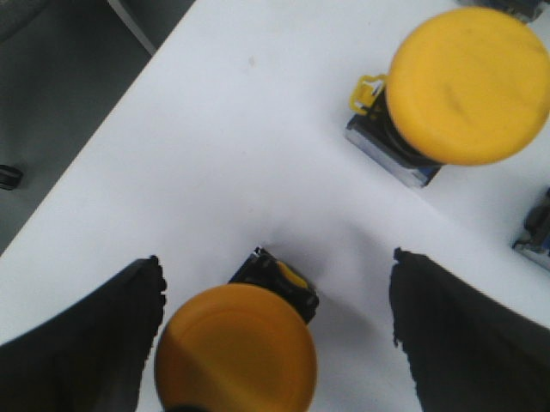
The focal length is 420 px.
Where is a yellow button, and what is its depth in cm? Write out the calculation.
Pixel: (235, 352)
Opposite edges: (158, 348), (314, 348)
Span in pixels = 314 - 158 = 156 px
Real span ≈ 3.7 cm
Depth = focal length · real span / span in pixels = 420 · 3.7 / 156 = 10.0 cm
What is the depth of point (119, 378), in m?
0.091
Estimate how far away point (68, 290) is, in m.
0.178
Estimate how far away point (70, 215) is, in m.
0.179
